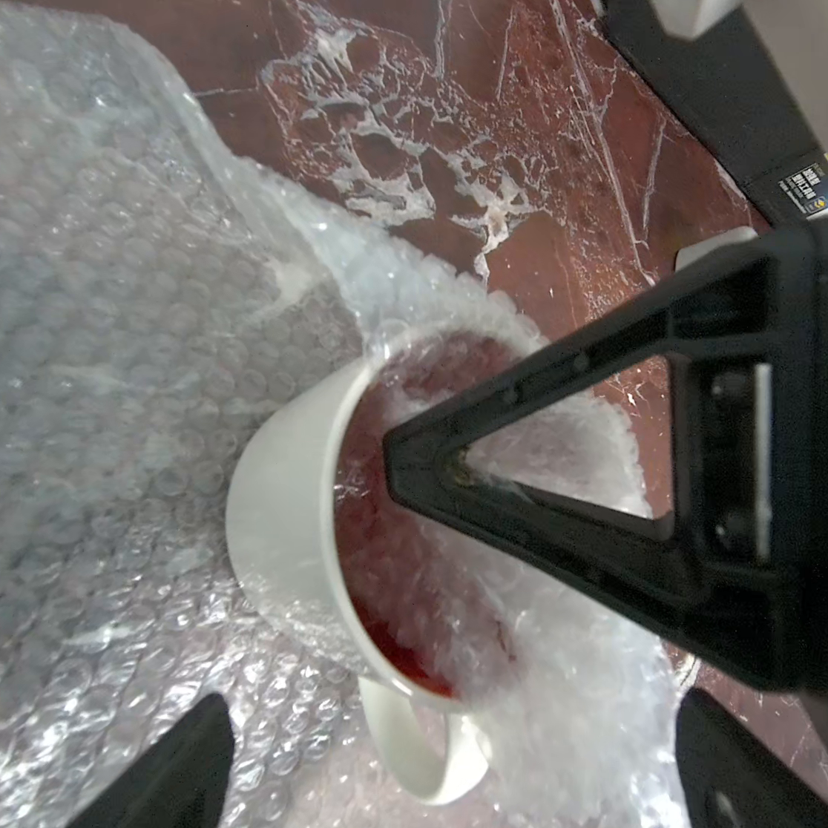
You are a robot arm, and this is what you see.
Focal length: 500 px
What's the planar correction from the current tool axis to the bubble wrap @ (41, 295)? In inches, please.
4.6 inches to the left, 2.2 inches up
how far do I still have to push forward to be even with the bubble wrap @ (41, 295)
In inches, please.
3.1 inches
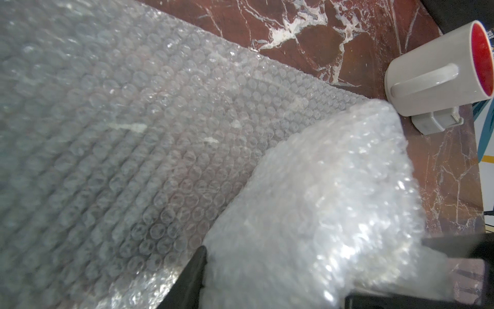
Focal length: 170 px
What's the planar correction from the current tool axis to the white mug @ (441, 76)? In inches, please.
8.3 inches to the right, 2.9 inches up
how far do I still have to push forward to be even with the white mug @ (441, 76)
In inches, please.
5.4 inches
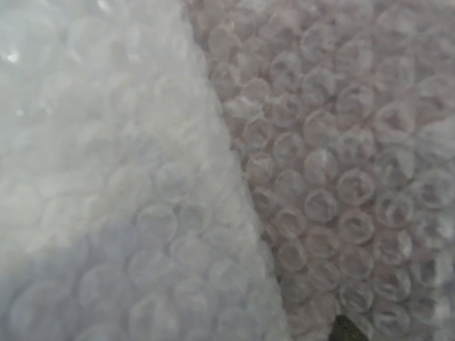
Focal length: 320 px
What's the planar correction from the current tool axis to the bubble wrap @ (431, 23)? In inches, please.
2.1 inches to the right, 3.1 inches up
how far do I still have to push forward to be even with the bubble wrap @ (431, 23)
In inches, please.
0.8 inches
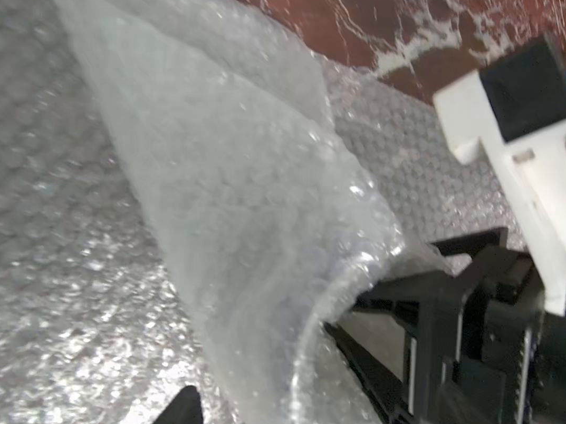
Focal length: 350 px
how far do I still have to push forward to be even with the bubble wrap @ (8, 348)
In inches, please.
1.9 inches
